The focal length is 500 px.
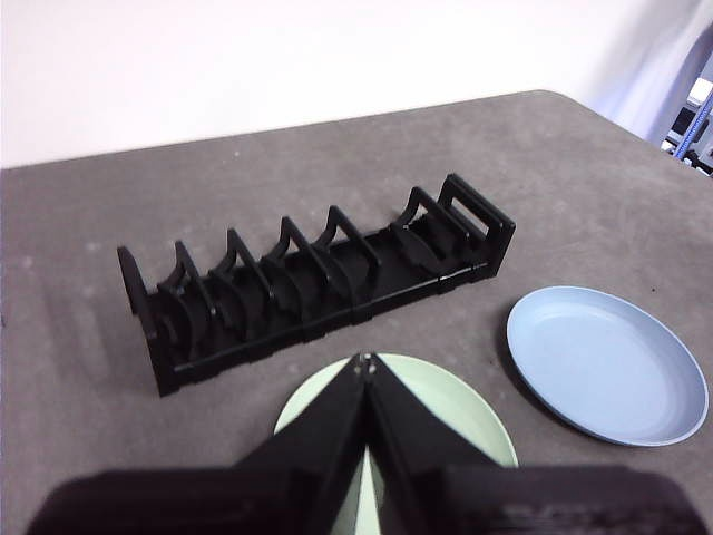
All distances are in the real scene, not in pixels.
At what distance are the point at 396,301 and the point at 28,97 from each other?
0.514 meters

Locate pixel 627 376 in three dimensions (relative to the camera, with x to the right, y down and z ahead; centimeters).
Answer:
(27.2, 11.2, 52.8)

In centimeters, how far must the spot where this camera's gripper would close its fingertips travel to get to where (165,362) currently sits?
33.9

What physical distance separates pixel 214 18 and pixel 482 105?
54.2 cm

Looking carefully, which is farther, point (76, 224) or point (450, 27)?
point (450, 27)

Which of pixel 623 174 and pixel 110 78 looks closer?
pixel 110 78

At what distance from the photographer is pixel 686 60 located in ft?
4.402

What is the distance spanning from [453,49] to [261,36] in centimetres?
36.7

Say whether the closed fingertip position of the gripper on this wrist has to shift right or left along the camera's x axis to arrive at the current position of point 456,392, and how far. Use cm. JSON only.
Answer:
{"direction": "right", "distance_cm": 8.3}

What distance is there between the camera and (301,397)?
0.433 metres

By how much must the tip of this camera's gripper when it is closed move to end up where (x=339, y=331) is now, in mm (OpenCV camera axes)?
(-27, 39, 393)

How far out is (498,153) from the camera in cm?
86.1

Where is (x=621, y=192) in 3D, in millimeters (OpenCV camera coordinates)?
(411, -122, 817)

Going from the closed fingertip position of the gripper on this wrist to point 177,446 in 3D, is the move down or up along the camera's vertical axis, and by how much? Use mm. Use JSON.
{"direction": "down", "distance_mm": 118}

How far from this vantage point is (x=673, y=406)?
50.2cm

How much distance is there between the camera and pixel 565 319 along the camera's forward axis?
57.8cm

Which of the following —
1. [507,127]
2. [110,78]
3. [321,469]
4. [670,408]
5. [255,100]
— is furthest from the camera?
[507,127]

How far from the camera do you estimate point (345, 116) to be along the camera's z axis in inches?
34.77

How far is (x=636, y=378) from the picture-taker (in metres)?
0.526

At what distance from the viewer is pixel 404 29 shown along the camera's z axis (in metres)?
0.832

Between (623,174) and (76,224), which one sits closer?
(76,224)

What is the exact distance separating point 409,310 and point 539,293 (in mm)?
152

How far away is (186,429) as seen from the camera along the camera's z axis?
0.424m

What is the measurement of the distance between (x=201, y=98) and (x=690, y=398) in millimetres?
710

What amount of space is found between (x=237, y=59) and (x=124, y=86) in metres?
0.157

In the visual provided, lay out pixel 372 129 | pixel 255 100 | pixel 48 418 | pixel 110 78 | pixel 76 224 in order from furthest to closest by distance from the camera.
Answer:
1. pixel 372 129
2. pixel 255 100
3. pixel 110 78
4. pixel 76 224
5. pixel 48 418

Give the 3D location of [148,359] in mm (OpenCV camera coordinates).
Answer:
(-200, 84, 470)
